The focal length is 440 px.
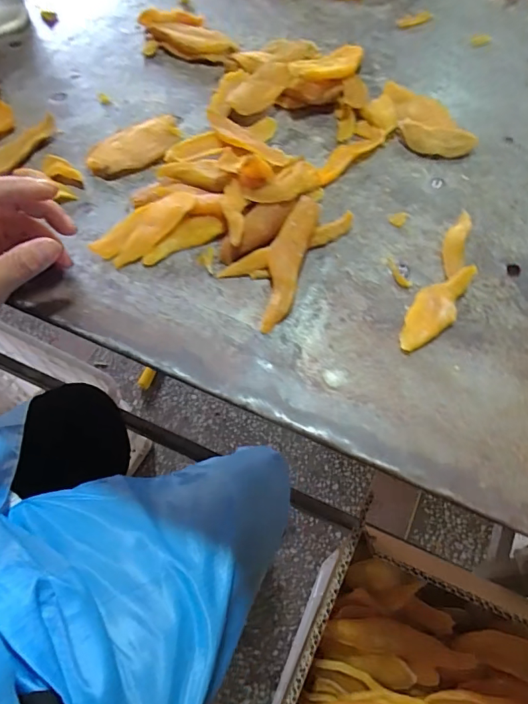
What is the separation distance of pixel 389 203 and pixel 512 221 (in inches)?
4.78

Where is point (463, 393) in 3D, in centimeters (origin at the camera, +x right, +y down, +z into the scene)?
(15.3, 3.4, 32.6)

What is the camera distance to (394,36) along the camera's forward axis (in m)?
0.622

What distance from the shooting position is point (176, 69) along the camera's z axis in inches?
22.93

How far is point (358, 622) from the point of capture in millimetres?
452

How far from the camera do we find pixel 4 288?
333 mm

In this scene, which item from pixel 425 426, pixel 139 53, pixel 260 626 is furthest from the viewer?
pixel 260 626

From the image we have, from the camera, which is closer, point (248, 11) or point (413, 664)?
point (413, 664)

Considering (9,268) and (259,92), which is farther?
(259,92)

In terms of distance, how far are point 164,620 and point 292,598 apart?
58.3 cm

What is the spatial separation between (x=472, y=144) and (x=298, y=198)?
0.727ft

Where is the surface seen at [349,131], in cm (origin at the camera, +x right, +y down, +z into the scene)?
(9.7, -23.6, 50.3)

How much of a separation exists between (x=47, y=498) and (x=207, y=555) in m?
0.185

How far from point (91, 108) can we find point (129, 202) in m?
0.176

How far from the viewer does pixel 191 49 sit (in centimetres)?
58.1

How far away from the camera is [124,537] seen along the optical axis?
0.466 meters

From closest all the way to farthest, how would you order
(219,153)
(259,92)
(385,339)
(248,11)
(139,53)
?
(385,339) → (219,153) → (259,92) → (139,53) → (248,11)

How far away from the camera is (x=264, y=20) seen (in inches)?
25.63

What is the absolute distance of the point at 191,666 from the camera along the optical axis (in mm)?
392

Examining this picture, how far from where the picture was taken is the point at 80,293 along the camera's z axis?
15.12 inches

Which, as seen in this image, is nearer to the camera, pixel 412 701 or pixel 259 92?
pixel 412 701

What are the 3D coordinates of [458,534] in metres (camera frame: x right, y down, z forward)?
(0.453, 0.429, 0.963)

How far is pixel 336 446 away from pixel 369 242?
0.203 meters
